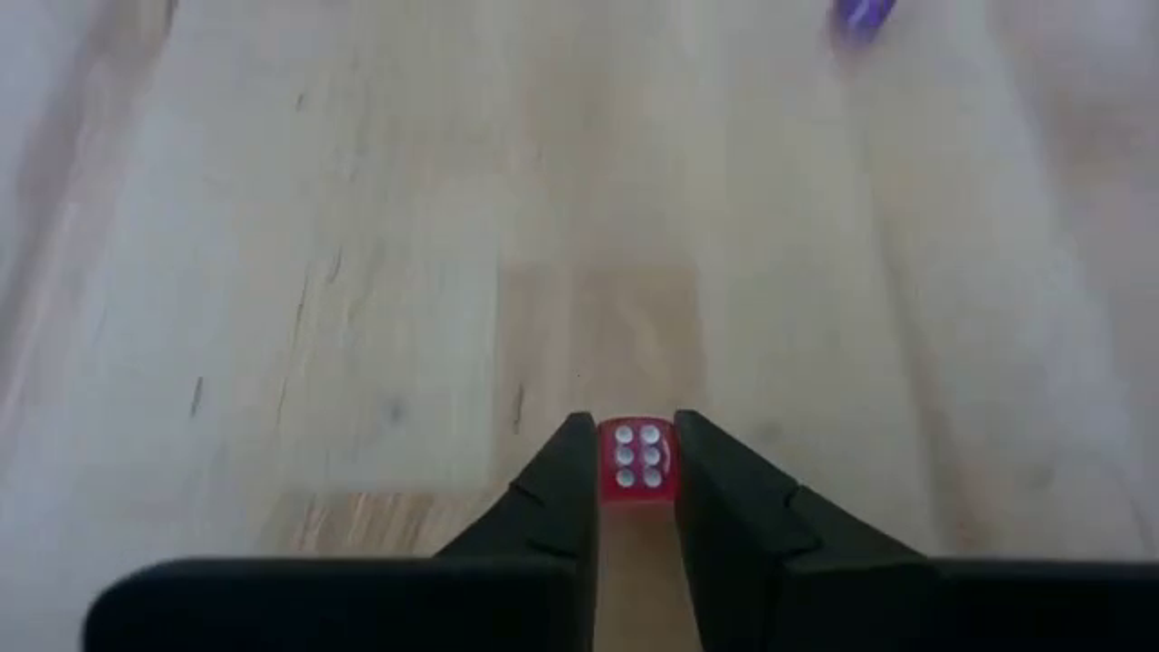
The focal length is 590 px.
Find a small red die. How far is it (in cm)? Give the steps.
Pixel: (638, 437)
Endpoints: (638, 417), (638, 500)
Size in the image = 500 - 417 = 83 px
True size ≈ 1.4 cm
Distance = focal length × true size / size in the image = 590 × 1.4 / 83 = 10.0 cm
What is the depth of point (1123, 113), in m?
0.152
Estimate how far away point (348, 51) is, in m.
0.149
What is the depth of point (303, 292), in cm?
12.5
